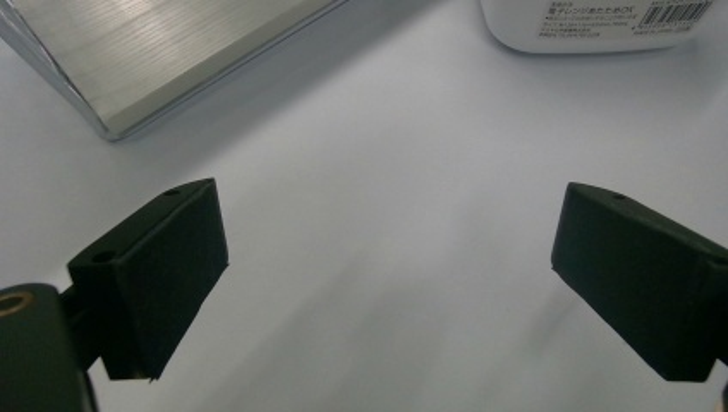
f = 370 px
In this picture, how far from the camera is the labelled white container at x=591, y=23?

16.7 cm

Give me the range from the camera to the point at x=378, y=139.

17.0 cm

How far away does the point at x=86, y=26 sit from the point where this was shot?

21.1 cm

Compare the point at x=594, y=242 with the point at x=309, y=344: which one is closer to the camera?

the point at x=594, y=242

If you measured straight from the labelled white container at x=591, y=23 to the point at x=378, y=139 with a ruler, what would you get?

10.9 cm

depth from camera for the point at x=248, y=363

12.6 cm

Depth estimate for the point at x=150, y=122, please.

18.6 cm

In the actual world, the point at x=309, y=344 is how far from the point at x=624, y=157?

14.7 cm

